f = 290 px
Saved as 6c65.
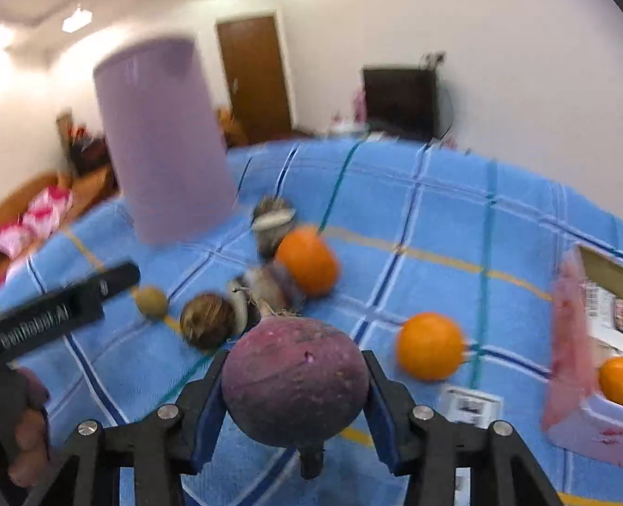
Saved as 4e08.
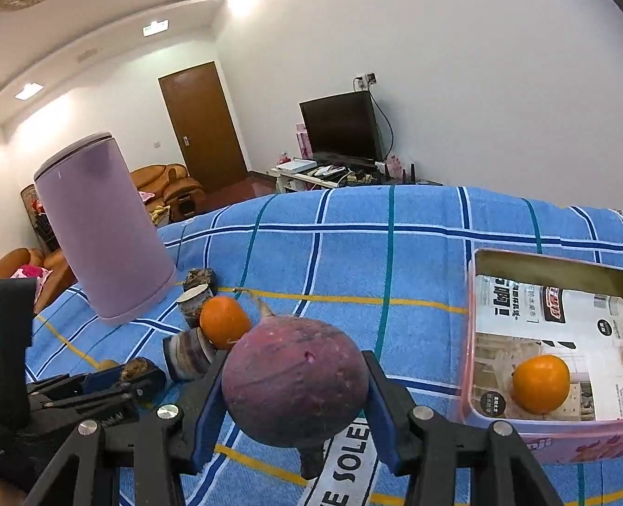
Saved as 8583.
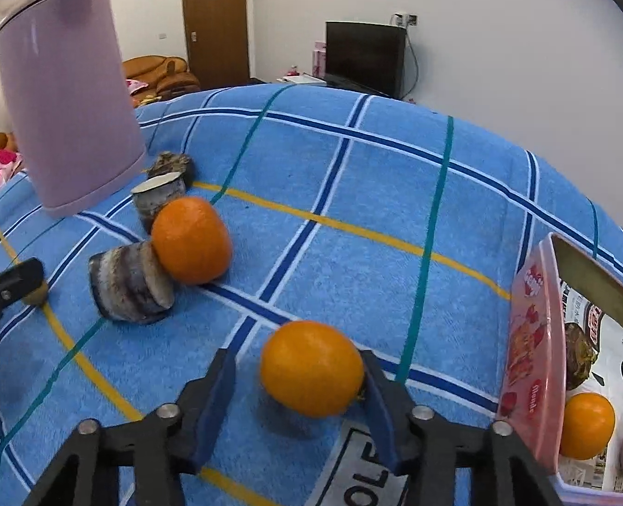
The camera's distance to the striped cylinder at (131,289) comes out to 11.1cm.
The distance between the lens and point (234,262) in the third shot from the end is 24.3cm.
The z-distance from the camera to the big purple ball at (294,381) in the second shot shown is 7.7cm.
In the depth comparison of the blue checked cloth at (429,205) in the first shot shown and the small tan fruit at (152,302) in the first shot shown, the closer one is the small tan fruit.
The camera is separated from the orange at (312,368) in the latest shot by 8.9cm.
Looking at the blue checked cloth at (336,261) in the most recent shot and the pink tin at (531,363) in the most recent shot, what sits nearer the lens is the pink tin.
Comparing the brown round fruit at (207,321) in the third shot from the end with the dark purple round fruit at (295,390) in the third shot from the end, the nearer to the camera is the dark purple round fruit.
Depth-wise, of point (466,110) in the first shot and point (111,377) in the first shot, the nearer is point (111,377) in the first shot.
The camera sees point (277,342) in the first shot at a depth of 8.7cm.
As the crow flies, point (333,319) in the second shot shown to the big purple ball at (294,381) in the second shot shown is 16.4cm.
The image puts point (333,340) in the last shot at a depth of 9.6cm.
